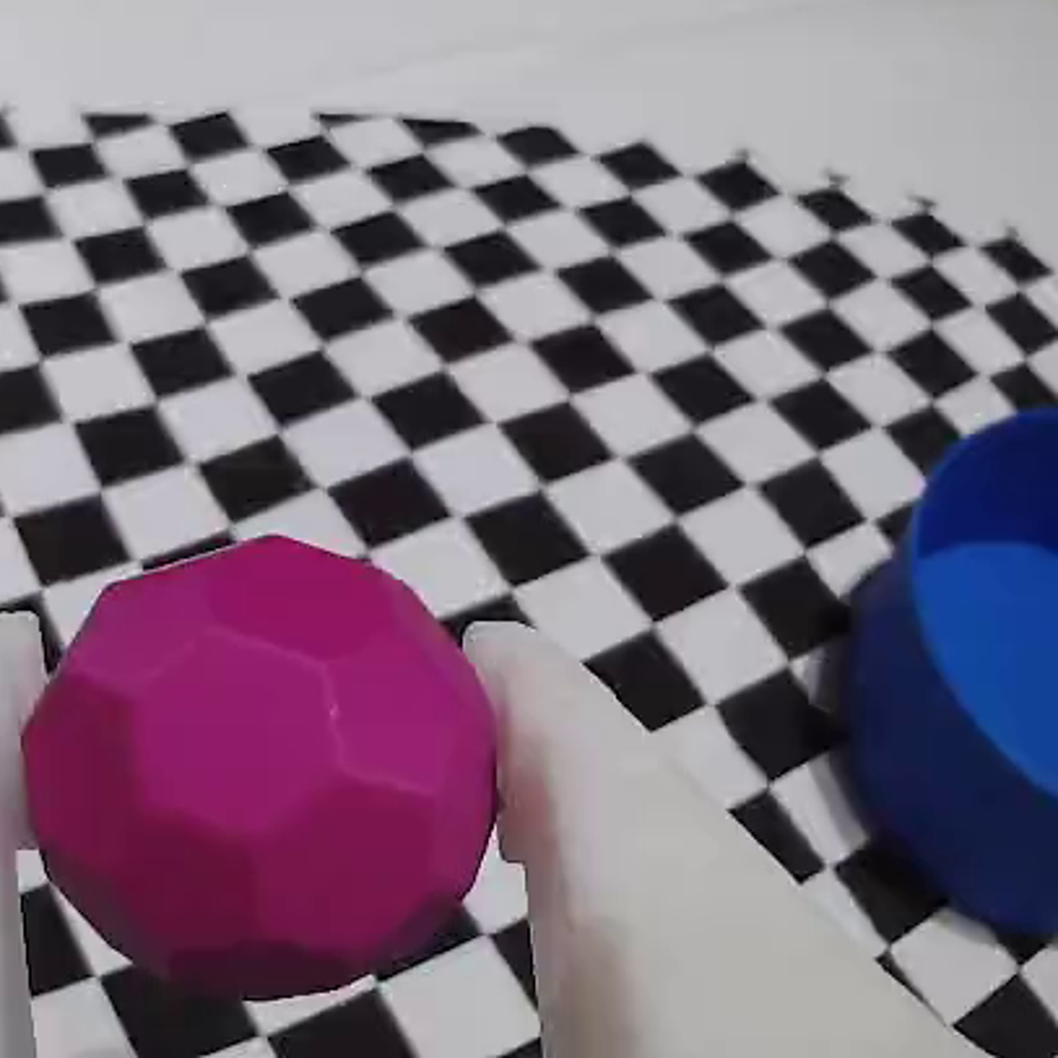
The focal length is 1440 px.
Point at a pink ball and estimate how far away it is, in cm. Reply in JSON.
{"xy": [258, 739], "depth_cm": 9.8}
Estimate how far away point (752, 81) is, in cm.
41.4
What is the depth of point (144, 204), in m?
0.356
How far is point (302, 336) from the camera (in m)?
0.321
